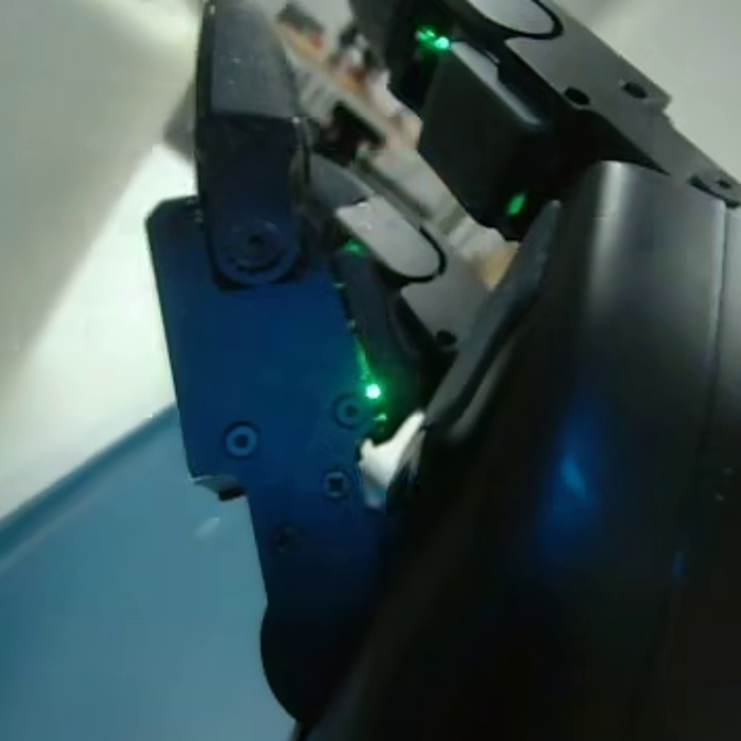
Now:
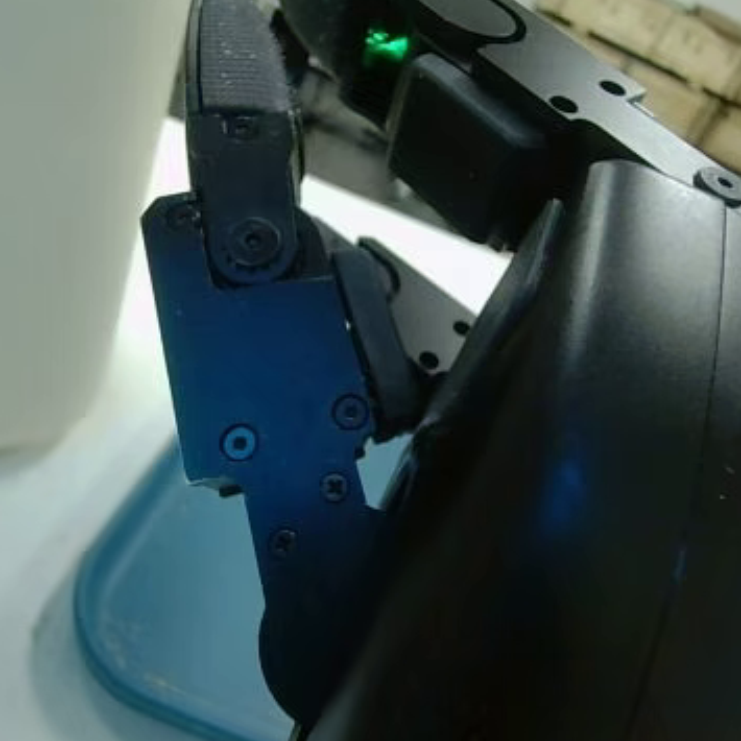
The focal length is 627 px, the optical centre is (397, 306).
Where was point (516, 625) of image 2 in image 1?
on the gripper
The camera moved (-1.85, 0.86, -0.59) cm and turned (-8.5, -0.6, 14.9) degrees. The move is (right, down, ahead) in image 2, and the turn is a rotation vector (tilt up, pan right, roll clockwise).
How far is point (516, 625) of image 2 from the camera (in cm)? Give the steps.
Match in image 1: it moves with the camera, so can't triangulate
Depth by eye ≈ 5.5 cm
